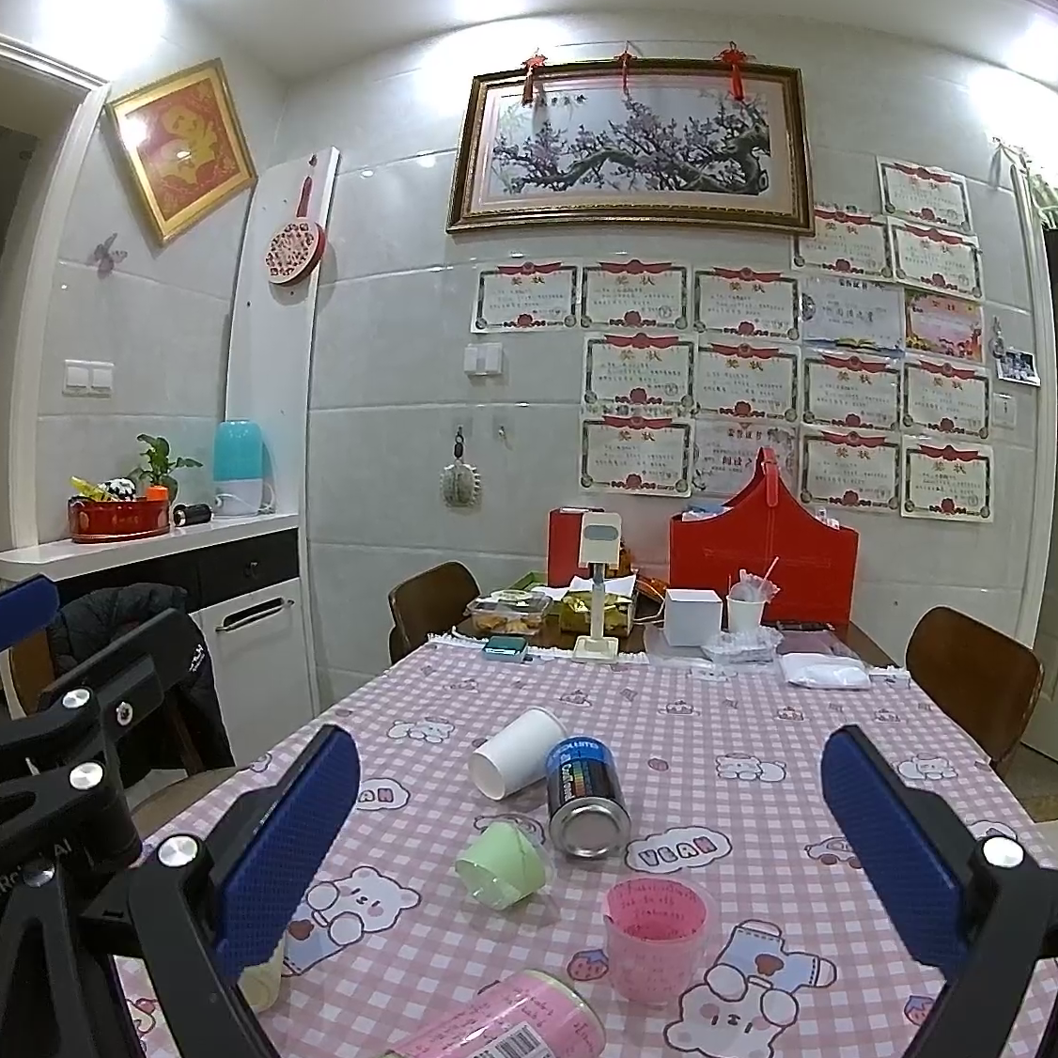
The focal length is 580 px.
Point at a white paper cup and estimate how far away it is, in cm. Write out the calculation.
Position in the image: (518, 753)
Edges: (501, 730), (537, 782)
Apparent span = √((537 − 501)² + (782 − 730)²) = 63 px
Physical span ≈ 6.1 cm
Distance from the camera = focal length × physical span ÷ apparent span = 580 × 6.1 ÷ 63 = 56.2 cm
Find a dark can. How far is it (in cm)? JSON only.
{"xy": [586, 798], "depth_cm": 43.1}
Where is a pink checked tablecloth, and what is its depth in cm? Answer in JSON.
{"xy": [775, 813], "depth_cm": 51.1}
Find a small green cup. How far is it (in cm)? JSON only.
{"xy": [499, 863], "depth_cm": 36.5}
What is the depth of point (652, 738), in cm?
67.7
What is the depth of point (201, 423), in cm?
148.5
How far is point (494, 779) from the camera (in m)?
0.517
